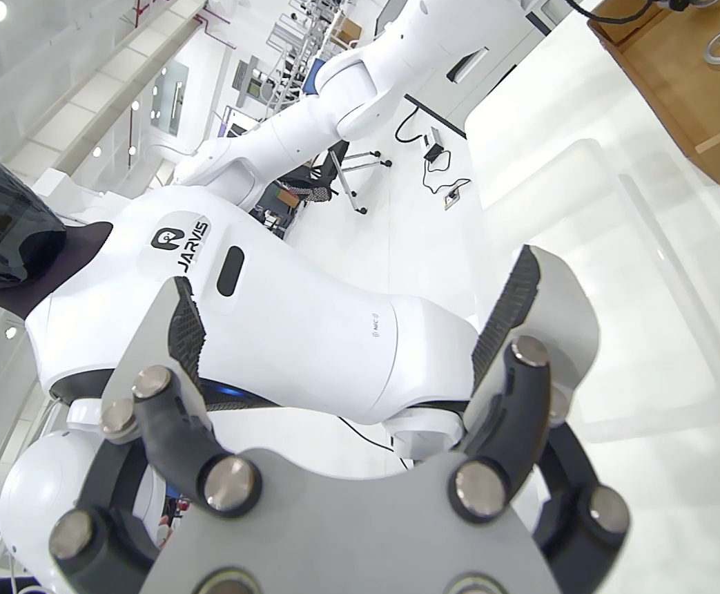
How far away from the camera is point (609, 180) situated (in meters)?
0.403

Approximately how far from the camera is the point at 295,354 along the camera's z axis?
1.434ft

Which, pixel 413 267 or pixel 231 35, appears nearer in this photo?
pixel 413 267

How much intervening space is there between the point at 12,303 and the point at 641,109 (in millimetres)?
835

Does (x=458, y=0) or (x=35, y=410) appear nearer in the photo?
(x=458, y=0)

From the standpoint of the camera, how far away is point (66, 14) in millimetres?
3615

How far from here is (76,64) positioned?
406.2cm

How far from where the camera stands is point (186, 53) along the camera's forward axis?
15.831 feet

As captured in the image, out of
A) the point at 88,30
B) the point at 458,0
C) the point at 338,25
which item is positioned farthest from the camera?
the point at 88,30

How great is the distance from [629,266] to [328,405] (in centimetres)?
42.8

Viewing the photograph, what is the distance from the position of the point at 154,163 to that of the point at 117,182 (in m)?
0.641

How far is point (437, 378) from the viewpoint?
0.508 m

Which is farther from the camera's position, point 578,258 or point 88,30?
point 88,30

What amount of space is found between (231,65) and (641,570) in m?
6.716

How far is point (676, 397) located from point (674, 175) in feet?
0.796

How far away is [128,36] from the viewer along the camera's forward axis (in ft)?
14.533

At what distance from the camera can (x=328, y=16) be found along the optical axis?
146.15 inches

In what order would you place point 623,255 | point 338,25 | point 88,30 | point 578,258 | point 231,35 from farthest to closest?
point 231,35, point 88,30, point 338,25, point 578,258, point 623,255

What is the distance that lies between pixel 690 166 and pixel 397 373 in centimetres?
44.1

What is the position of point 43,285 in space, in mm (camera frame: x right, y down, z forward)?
(-380, -12, 379)

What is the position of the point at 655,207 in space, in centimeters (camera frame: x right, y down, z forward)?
(33.8, -10.0, 35.5)

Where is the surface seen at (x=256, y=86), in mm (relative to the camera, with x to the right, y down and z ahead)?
(-1685, -3287, 4834)

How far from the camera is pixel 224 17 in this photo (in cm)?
478.8
